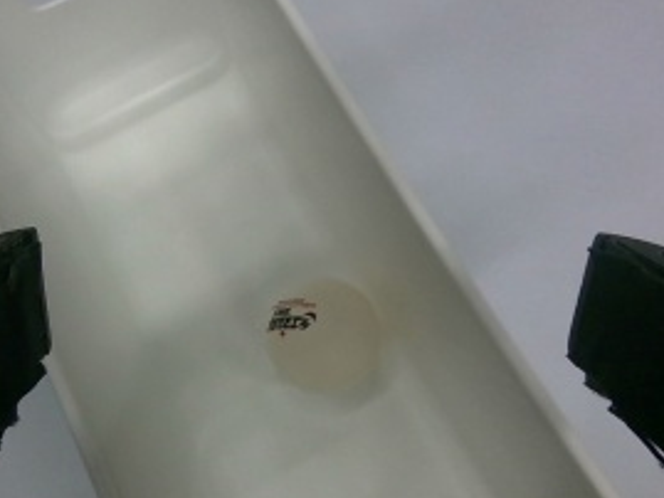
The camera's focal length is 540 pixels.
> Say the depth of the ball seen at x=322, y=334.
21.1 centimeters
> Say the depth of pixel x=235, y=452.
20.1 centimeters
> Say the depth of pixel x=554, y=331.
22.0 centimeters
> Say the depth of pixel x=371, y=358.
21.1 centimeters
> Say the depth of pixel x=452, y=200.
22.8 centimeters
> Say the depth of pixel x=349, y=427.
20.6 centimeters
